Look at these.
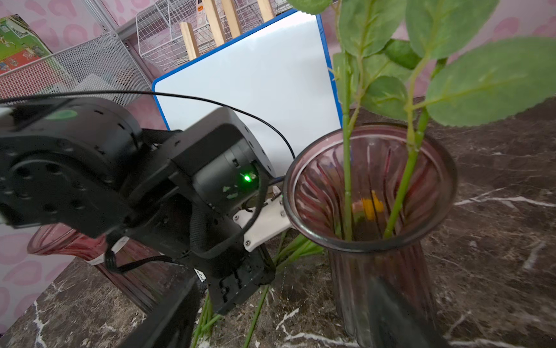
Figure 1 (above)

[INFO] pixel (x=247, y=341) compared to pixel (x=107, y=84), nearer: Pixel (x=247, y=341).
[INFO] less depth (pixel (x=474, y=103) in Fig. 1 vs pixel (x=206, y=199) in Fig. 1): Pixel (x=474, y=103) in Fig. 1.
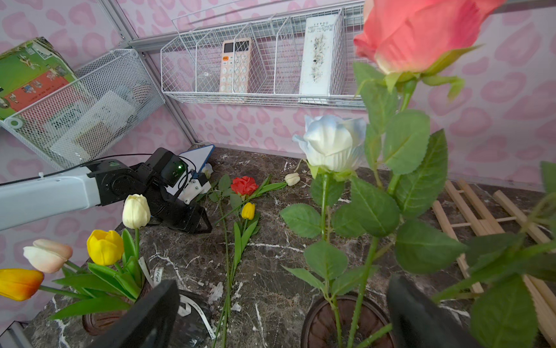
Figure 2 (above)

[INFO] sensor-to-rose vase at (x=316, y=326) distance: 9.5 in.
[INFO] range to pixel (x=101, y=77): 23.9 in.
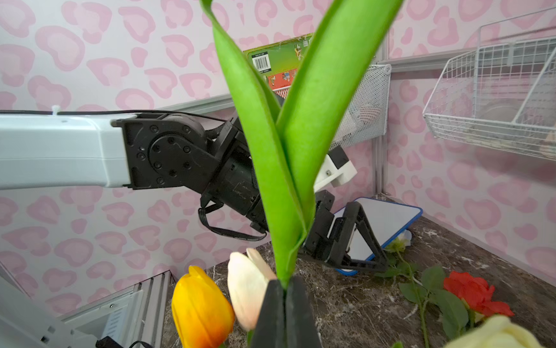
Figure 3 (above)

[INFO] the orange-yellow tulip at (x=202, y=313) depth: 4.9 in.
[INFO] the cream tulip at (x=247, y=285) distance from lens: 5.1 in.
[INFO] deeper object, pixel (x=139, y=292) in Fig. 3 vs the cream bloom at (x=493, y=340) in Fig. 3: Pixel (x=139, y=292) in Fig. 3.
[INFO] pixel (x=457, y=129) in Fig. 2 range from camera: 19.4 in.
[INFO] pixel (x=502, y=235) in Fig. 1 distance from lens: 10.4 in.
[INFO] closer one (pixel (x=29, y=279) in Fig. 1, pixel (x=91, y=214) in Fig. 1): Pixel (x=91, y=214) in Fig. 1.
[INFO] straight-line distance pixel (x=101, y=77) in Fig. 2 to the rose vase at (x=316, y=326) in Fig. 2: 30.4 in.
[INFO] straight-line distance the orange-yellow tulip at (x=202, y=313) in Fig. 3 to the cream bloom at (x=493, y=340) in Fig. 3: 5.5 in.
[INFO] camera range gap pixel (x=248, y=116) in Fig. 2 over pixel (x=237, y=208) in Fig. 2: 4.3 in.
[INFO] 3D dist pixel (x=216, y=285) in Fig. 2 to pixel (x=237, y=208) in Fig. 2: 7.9 in.
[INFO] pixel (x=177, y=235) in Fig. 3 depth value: 23.4 in.
